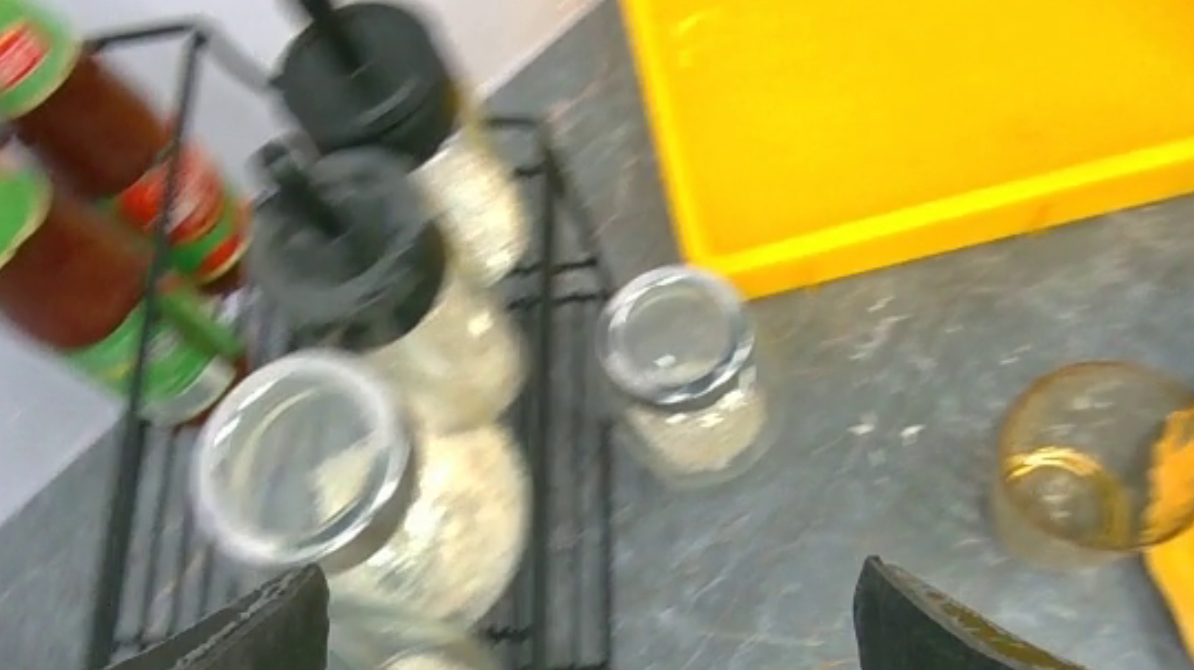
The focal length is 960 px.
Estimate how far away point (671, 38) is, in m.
0.61
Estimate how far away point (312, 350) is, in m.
0.31
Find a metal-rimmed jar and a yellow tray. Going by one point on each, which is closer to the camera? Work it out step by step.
Metal-rimmed jar: at (677, 343), depth ≈ 43.5 cm
Yellow tray: at (925, 93), depth ≈ 56.4 cm
Depths: 43.5 < 56.4
Answer: metal-rimmed jar
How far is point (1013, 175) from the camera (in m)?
0.54
